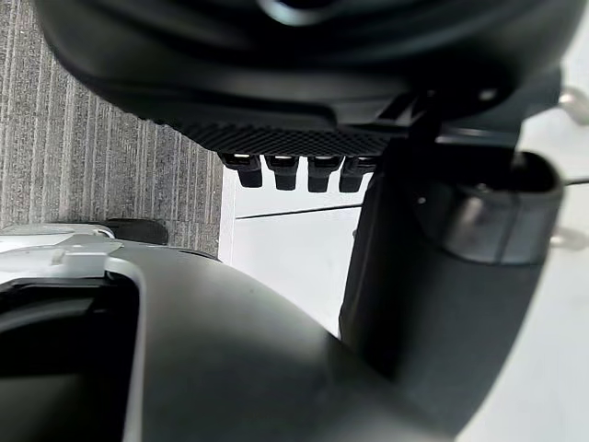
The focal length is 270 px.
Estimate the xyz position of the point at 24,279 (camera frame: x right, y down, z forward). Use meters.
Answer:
(-0.127, 0.019, 0.121)

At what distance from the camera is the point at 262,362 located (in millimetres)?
59

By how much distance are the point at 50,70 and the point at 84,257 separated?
58.8 centimetres

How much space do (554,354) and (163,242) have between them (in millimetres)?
597

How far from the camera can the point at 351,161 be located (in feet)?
0.407

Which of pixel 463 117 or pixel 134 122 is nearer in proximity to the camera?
pixel 463 117

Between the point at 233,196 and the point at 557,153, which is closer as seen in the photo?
the point at 557,153

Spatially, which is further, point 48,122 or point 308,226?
point 48,122

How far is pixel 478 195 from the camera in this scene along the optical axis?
39mm

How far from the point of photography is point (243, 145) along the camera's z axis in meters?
0.082

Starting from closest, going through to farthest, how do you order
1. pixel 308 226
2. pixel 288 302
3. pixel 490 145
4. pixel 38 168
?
1. pixel 490 145
2. pixel 288 302
3. pixel 308 226
4. pixel 38 168

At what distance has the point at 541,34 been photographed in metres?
0.040

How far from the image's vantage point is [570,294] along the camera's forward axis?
12.9 cm

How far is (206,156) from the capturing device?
60.3 cm

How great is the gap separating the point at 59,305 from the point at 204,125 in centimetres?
6.2

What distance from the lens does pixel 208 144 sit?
82mm

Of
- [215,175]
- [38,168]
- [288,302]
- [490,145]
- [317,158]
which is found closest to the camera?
[490,145]

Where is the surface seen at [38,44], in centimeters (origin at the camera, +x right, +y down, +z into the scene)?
(-45.0, -32.1, 44.1)

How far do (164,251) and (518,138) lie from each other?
0.116 meters

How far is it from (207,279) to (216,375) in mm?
41

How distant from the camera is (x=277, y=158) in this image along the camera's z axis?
0.144 meters

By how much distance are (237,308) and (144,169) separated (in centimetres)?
57.8

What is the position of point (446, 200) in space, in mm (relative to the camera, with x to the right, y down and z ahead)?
(21, -5, 41)
